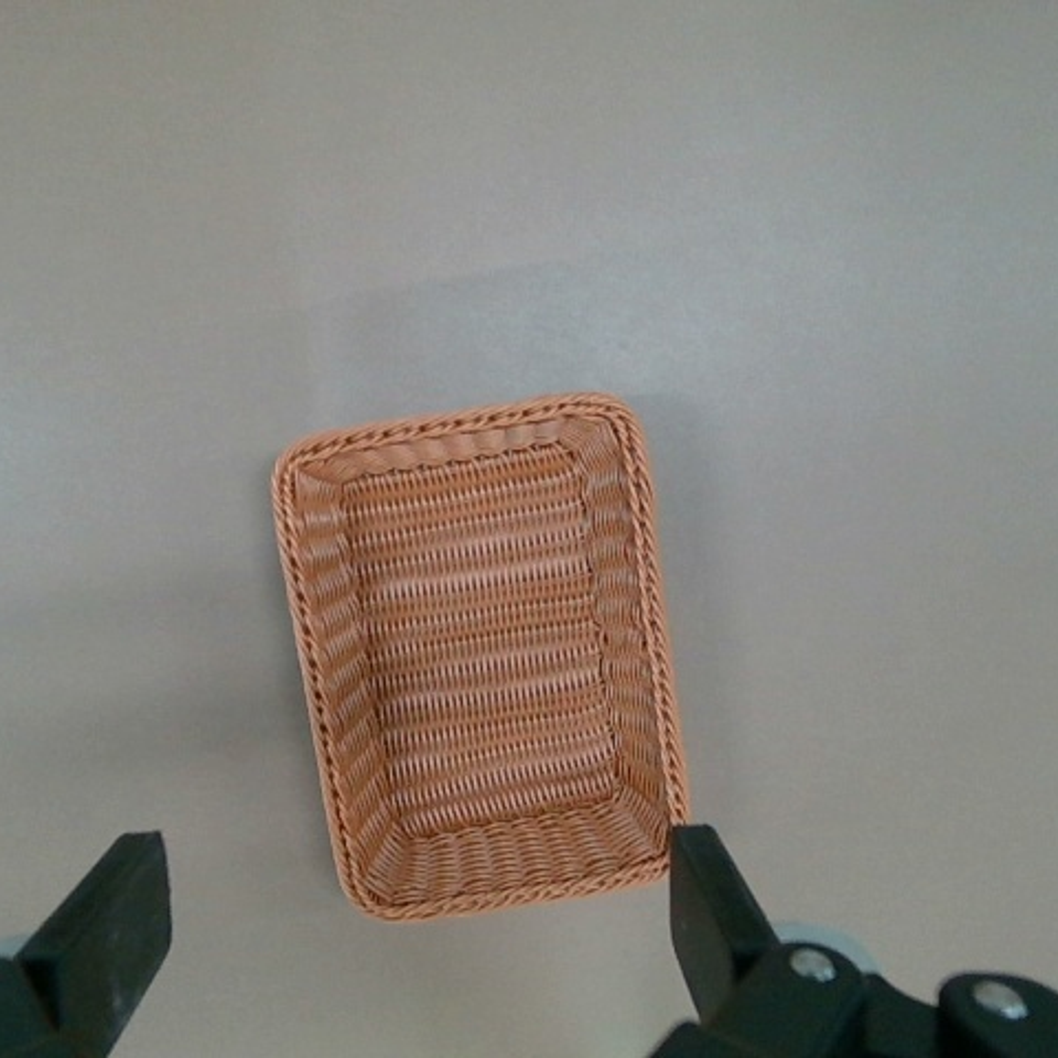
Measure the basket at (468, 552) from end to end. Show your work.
Real span ≈ 33.9 cm
Endpoints: (449, 414), (525, 902)
Span in pixels = √((525 - 449)² + (902 - 414)²) = 494 px
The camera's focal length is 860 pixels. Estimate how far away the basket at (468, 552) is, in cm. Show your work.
Depth = focal length × real span / span in pixels = 860 × 33.9 / 494 = 59.0 cm
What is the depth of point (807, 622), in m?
0.626
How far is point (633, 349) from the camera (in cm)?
60.4
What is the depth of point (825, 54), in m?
0.581
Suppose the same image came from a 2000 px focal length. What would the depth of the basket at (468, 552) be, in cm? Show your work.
Depth = focal length × real span / span in pixels = 2000 × 33.9 / 494 = 137.2 cm
